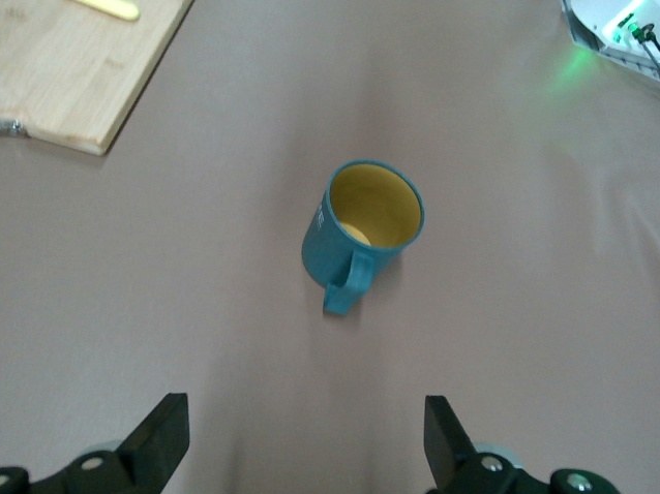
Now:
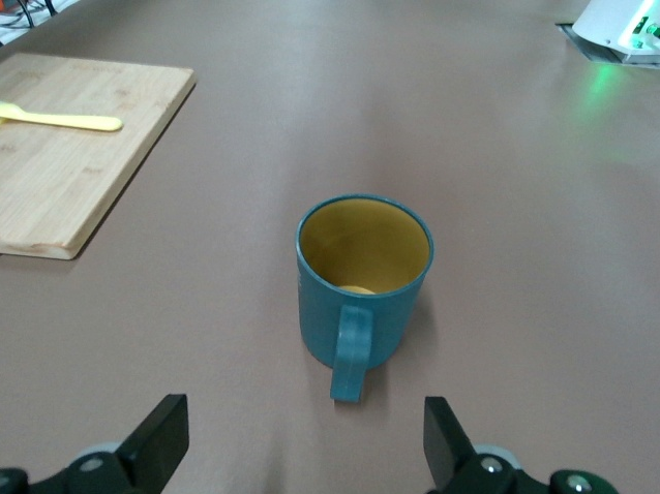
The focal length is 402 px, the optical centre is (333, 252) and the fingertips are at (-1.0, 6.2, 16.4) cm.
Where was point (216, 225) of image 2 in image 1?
[232, 145]
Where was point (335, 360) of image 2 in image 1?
[339, 287]
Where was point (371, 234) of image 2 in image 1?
[377, 192]
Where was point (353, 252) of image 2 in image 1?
[357, 202]
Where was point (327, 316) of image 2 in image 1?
[337, 254]
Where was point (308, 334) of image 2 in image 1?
[311, 258]
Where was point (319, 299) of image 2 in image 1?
[334, 239]
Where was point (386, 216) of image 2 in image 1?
[392, 183]
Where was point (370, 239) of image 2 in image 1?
[374, 195]
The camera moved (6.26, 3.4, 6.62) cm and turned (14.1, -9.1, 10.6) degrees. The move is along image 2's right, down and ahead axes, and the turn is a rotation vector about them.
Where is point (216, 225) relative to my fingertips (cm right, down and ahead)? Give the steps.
In image 1: (232, 145)
Lens distortion: small
Without the rotation = (232, 145) rotated by (-14.1, 9.1, -10.6) degrees = (292, 261)
Parallax in x = 292 - 216 = 76 px
Pixels from centre = 292 - 333 = -41 px
Depth = (focal length * move right - pixels from centre * move ahead) / parallax = (402 * 6.26 - (-41) * 6.62) / 76 = (2516.52 - (-271.42)) / 76 = 2787.94 / 76 = 36.7 cm
Right of the camera = (x - centre x) * depth / focal length = (216 - 333) * 36.7 / 402 = -10.7 cm
Down from the camera = (y - centre y) * depth / focal length = (225 - 252) * 36.7 / 402 = -2.5 cm
From the fingertips = (right, down, depth) - fingertips = (-10.7, -2.5, 36.7) - (-1.0, 6.2, 16.4) = (-9.7, -8.7, 20.3) cm
Between the fingers? no
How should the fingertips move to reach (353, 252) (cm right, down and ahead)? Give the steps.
In image 1: (357, 202)
Lens distortion: small
Without the rotation = (357, 202) rotated by (-14.1, 9.1, -10.6) degrees = (421, 291)
Parallax in x = 421 - 353 = 68 px
Pixels from centre = 421 - 333 = 88 px
Depth = (focal length * move right - pixels from centre * move ahead) / parallax = (402 * 6.26 - 88 * 6.62) / 68 = (2516.52 - 582.56) / 68 = 1933.96 / 68 = 28.4 cm
Right of the camera = (x - centre x) * depth / focal length = (353 - 333) * 28.4 / 402 = 1.4 cm
Down from the camera = (y - centre y) * depth / focal length = (252 - 252) * 28.4 / 402 = 0.0 cm
From the fingertips = (right, down, depth) - fingertips = (1.4, 0.0, 28.4) - (-1.0, 6.2, 16.4) = (2.4, -6.2, 12.0) cm
Between the fingers? no
